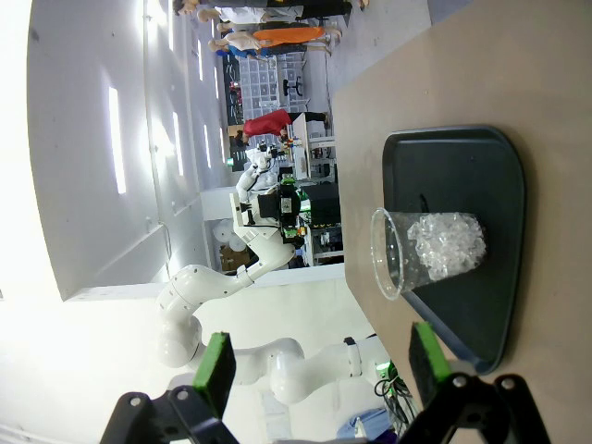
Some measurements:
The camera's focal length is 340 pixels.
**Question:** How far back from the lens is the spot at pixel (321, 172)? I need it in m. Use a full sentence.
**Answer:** The z-distance from the camera to the spot at pixel (321, 172) is 4.15 m.

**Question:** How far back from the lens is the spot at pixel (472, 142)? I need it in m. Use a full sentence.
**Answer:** The z-distance from the camera to the spot at pixel (472, 142) is 0.31 m.

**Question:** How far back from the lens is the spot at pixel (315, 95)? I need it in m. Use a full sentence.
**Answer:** The z-distance from the camera to the spot at pixel (315, 95) is 5.72 m.

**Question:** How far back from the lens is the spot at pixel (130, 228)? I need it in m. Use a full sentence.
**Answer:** The z-distance from the camera to the spot at pixel (130, 228) is 3.09 m.

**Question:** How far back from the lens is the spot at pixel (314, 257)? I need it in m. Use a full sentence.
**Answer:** The z-distance from the camera to the spot at pixel (314, 257) is 3.03 m.

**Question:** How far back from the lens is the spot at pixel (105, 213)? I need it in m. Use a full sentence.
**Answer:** The z-distance from the camera to the spot at pixel (105, 213) is 2.63 m.

